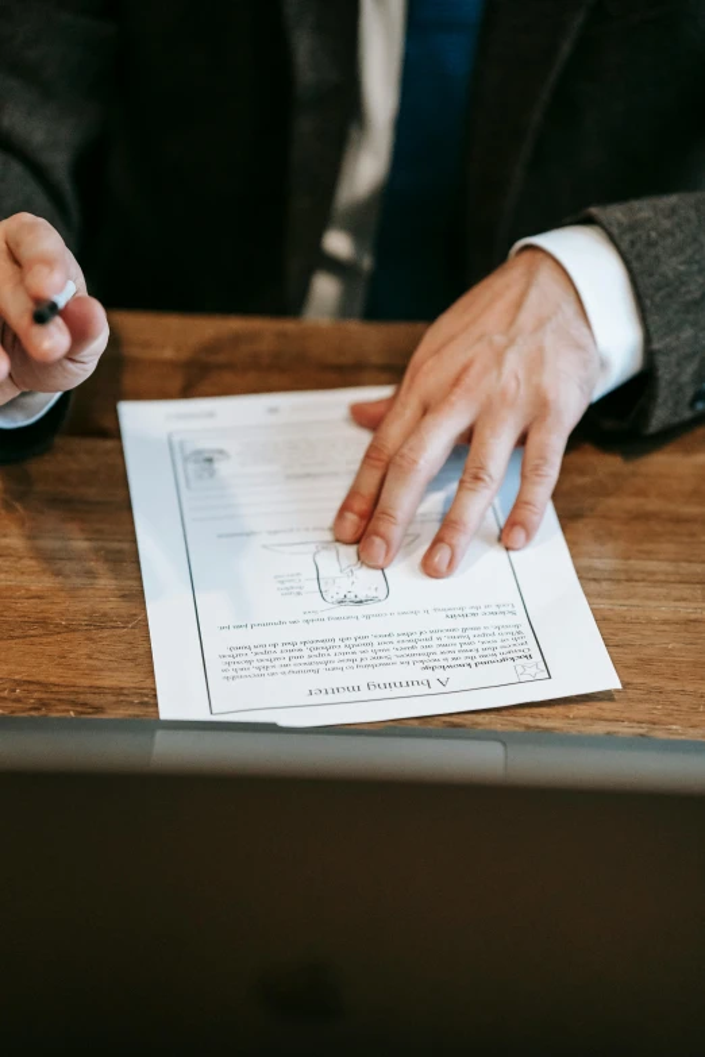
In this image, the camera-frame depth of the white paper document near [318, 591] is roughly 696 millimeters.
